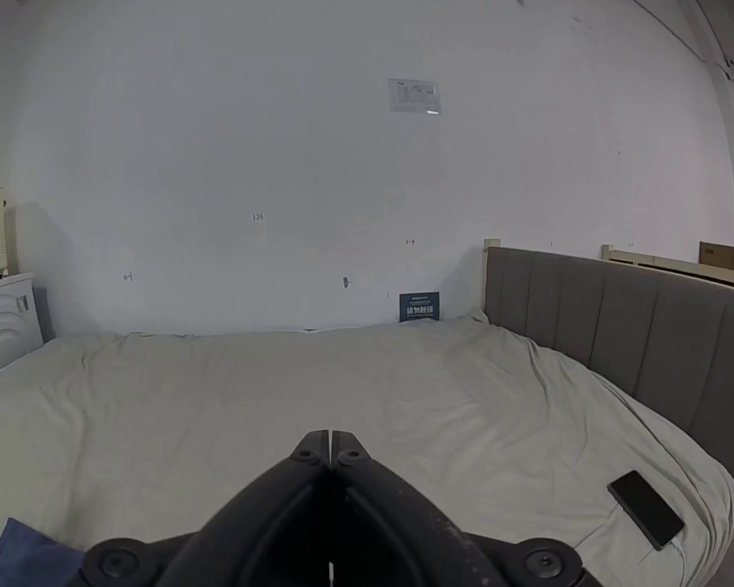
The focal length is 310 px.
- What is the distance between the camera and the point at column 434, row 448?
A: 0.8 ft
B: 3.1 ft
C: 1.6 ft
- C: 1.6 ft
- Tell me how far into the scene the point at column 467, row 163 sits, measured from the camera.
A: 4.0 ft
B: 2.1 ft
- A: 4.0 ft
- Give me the direct distance from the point at column 384, row 248 to the point at column 213, row 57.
A: 1.9 ft
B: 0.5 ft
C: 1.0 ft
D: 3.8 ft
- D: 3.8 ft
- What distance is the point at column 354, row 229 from the camera at?
A: 2.5 ft
B: 1.6 ft
C: 6.3 ft
D: 4.0 ft
- D: 4.0 ft
- depth from camera for the point at column 213, row 57
A: 1.6 ft
B: 3.2 ft
- B: 3.2 ft
- So how far away from us is the point at column 493, row 134 in this picture?
A: 4.0 ft
B: 8.2 ft
C: 17.1 ft
D: 1.9 ft
- A: 4.0 ft
